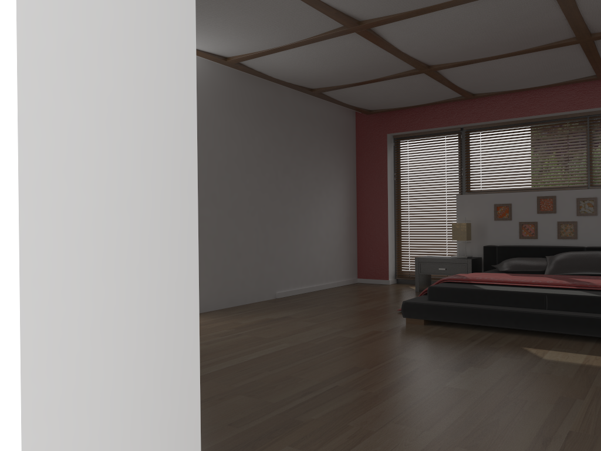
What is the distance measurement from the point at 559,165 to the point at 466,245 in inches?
55.7

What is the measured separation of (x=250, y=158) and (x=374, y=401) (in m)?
3.68

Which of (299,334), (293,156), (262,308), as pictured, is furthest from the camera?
(293,156)

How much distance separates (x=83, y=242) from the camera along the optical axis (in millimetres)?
478

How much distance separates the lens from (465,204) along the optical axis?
6.53 meters

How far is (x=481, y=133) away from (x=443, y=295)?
3.15 metres

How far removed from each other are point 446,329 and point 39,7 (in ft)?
13.3

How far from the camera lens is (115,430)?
19.8 inches

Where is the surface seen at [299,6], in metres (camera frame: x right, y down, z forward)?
(-0.01, -1.52, 3.62)

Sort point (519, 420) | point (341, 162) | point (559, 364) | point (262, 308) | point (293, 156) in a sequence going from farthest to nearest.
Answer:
point (341, 162) → point (293, 156) → point (262, 308) → point (559, 364) → point (519, 420)

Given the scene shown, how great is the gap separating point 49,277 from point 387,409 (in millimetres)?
2150

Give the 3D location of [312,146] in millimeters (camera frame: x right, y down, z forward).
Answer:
(154, -1008, 6645)

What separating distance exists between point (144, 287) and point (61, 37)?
9.7 inches

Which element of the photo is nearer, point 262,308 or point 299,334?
point 299,334

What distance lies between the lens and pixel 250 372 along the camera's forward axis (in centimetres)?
298

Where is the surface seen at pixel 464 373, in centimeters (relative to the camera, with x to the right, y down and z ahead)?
(91, 82, 290)

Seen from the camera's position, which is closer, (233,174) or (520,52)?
(520,52)

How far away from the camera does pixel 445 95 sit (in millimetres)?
6189

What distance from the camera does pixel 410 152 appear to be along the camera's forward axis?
24.0 feet

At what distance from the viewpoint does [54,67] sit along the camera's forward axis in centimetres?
46

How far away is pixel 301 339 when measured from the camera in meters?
3.83

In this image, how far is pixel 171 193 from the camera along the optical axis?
1.84ft

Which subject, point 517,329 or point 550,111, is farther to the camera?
point 550,111
